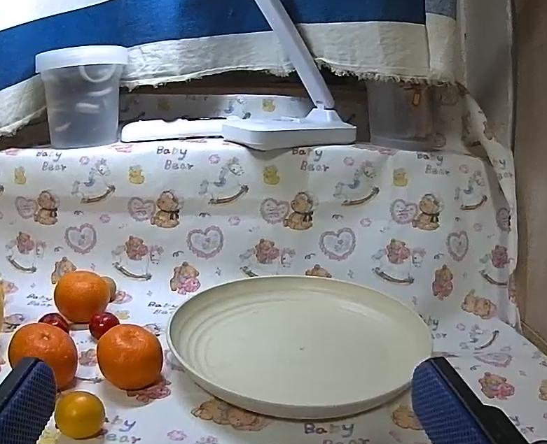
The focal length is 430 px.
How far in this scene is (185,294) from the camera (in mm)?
408

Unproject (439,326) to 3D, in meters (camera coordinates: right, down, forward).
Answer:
(0.167, 0.103, 0.398)

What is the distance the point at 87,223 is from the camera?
1.348 feet

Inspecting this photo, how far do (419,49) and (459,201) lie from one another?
0.16 m

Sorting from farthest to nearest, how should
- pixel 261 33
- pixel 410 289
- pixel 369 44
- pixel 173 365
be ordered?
pixel 261 33, pixel 410 289, pixel 369 44, pixel 173 365

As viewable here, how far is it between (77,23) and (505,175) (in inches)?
19.91

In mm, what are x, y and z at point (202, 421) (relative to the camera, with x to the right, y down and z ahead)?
(-41, 120, 235)

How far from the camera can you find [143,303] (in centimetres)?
38.9

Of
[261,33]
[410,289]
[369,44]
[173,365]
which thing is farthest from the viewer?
[261,33]

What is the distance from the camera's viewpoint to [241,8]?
468 millimetres

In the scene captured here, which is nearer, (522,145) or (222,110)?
(522,145)

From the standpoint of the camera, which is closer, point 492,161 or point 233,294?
point 233,294

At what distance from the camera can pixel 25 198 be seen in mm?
399

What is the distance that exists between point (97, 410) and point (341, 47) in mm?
363

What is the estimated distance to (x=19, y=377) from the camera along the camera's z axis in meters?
0.08

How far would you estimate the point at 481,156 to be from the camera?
1.454ft

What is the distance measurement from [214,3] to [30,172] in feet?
0.90

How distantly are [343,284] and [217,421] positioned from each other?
190mm

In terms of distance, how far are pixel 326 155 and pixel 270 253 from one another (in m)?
0.11

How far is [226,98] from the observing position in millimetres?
506

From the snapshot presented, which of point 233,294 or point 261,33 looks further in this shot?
point 261,33

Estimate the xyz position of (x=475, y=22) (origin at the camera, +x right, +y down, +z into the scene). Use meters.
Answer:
(0.257, -0.250, 0.455)

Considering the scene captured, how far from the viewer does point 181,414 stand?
0.786 feet
